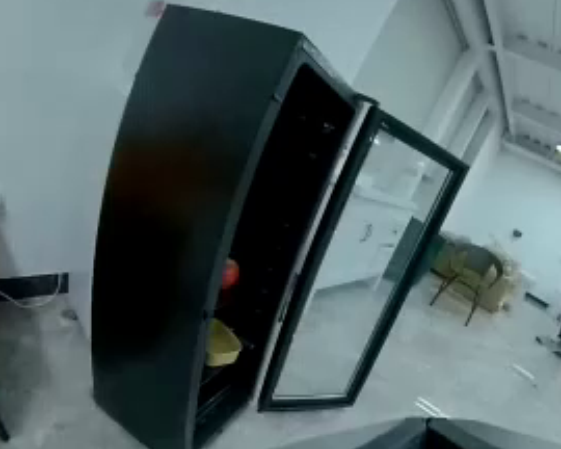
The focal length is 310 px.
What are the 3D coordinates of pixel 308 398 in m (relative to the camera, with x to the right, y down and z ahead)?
(0.065, 0.637, 1.086)

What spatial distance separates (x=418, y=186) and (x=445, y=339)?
1.593 m

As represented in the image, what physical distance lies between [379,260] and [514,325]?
294.1cm

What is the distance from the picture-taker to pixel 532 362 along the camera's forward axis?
1886 mm

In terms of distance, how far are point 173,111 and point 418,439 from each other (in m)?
0.636

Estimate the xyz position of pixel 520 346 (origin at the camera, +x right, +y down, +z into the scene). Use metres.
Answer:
(2.137, 1.139, 2.154)

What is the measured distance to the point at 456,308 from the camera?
261.9 cm

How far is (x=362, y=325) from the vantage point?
1.055 m

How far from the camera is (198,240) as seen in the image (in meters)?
0.596

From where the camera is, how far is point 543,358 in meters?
2.013

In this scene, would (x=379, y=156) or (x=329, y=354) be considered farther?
(x=329, y=354)

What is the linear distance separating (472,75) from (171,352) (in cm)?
372.7

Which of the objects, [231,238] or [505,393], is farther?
[505,393]

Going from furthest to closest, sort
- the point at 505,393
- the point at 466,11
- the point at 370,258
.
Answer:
the point at 466,11 → the point at 505,393 → the point at 370,258

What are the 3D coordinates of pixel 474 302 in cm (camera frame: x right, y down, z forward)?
(181.0, 74.6, 252.8)

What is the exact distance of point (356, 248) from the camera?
3.038 ft

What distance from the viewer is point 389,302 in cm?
99.9

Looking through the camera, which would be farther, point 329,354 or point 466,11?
point 466,11

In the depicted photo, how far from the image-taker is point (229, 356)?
34.42 inches

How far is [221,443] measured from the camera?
0.891 m

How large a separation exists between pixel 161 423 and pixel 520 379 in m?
2.249

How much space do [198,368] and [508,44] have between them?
3.869 meters

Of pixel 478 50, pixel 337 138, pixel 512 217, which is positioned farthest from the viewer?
pixel 512 217
